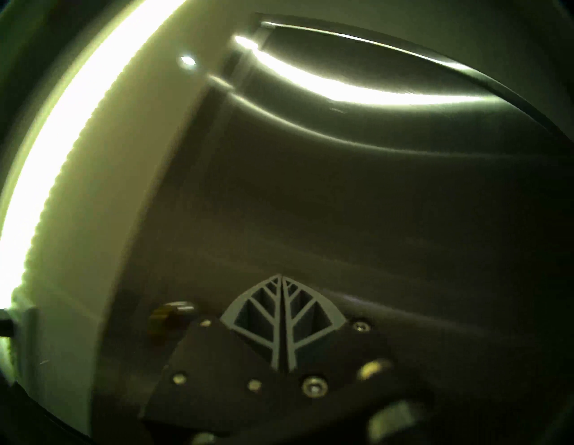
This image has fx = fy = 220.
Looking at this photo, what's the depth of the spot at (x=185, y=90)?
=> ~174 mm
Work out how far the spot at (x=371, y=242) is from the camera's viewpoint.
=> ~129 mm
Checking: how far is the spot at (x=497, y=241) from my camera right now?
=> ~125 mm
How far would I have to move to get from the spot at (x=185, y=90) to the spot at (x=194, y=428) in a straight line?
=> ~218 mm
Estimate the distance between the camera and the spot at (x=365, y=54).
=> ~170 mm
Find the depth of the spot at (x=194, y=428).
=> ~39 mm
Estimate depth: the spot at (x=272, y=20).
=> ~189 mm
